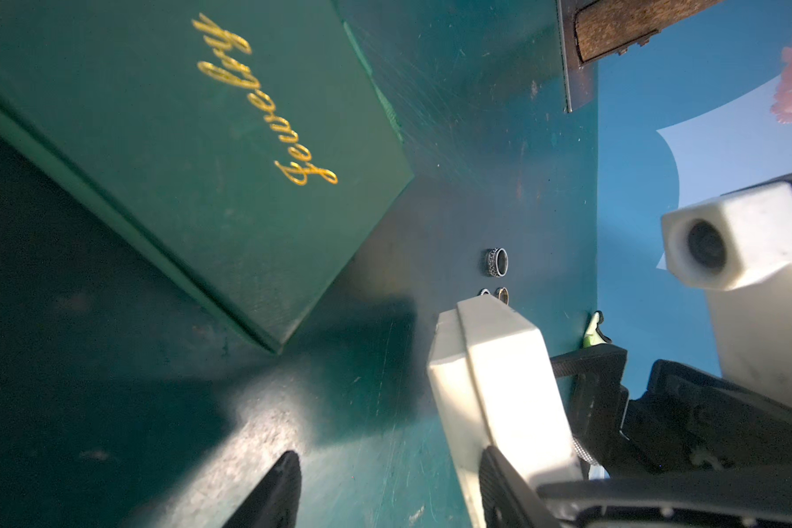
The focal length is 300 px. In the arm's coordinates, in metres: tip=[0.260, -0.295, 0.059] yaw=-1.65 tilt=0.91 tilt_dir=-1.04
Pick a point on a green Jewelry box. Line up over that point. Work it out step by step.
Green Jewelry box: pixel (179, 136)
Going straight down, the gripper lands at: (315, 404)
Gap right in the picture ≈ -0.054 m
Gap up in the picture ≈ 0.080 m
Picture right, in the arm's axes = (cos(yaw), sin(yaw)) = (cos(-1.65), sin(-1.65)) = (-0.079, -0.997)
Picture up, in the arm's axes = (-sin(yaw), cos(yaw)) = (0.997, -0.079)
Move = gap right × picture right + gap up × picture up = -0.054 × (-0.079, -0.997) + 0.080 × (0.997, -0.079) = (0.084, 0.048) m
Goal = tip + move = (0.260, -0.295) + (0.084, 0.048) = (0.344, -0.247) m
Length of the move = √(0.084² + 0.048²) = 0.097 m
Already lined up (within 0.02 m)? 0.097 ≥ 0.02, so no
